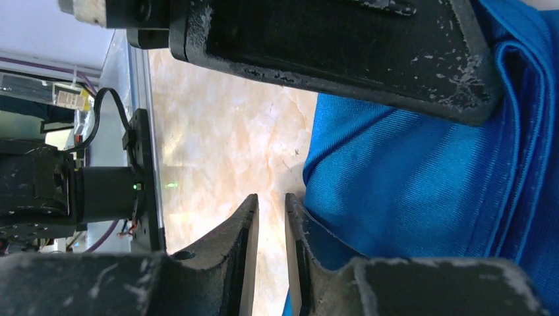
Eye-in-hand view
How far across, left or right, is the cloth seen at (430, 187) from the jaws?
Right 55 millimeters
